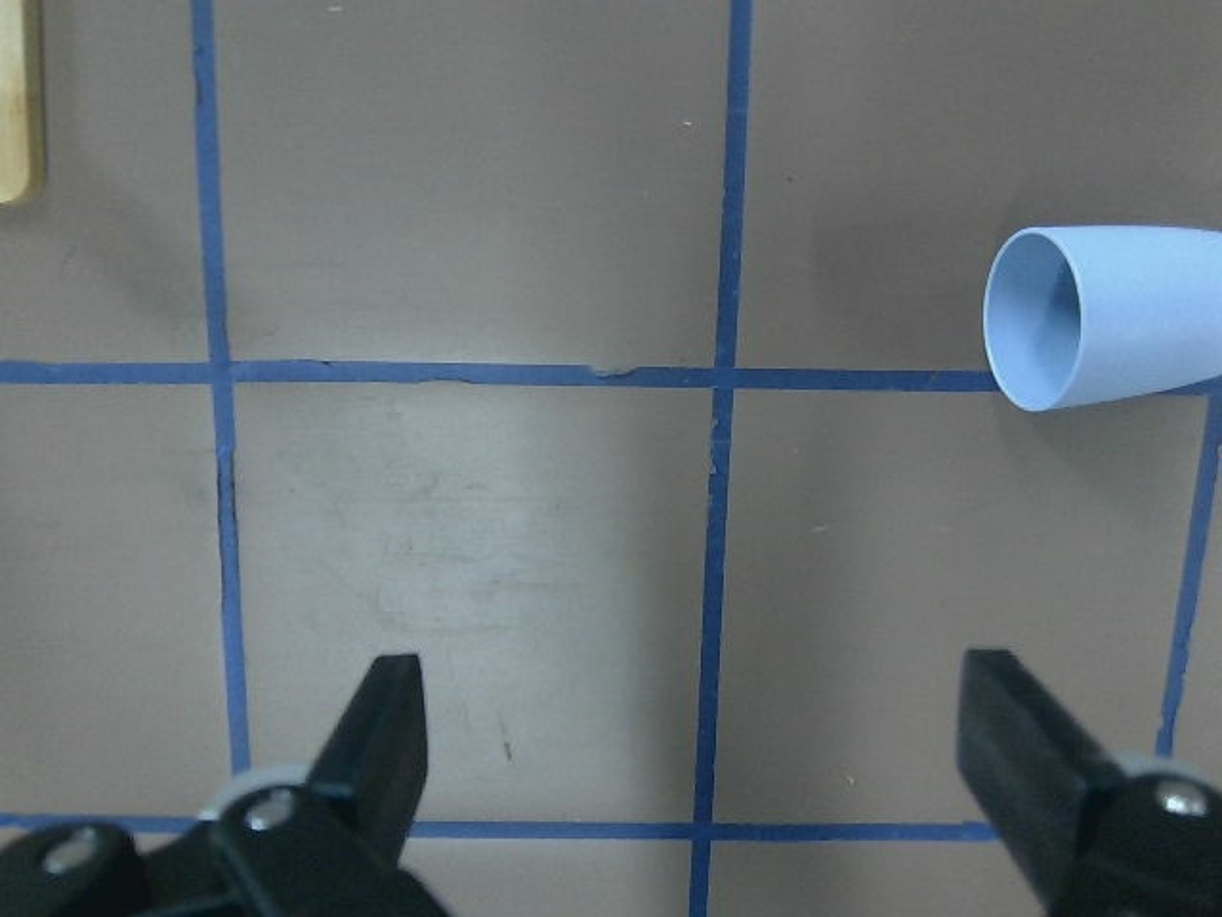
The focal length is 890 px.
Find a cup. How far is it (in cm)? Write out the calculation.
Position in the image: (1100, 314)
Endpoints: (1102, 226), (1102, 400)
Size in the image = 400 − 226 = 174 px
True size ≈ 7.1 cm
Depth = focal length × true size ÷ size in the image = 890 × 7.1 ÷ 174 = 36.3 cm
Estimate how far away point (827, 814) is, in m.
0.467
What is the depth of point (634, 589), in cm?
44.3
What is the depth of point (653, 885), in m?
0.473
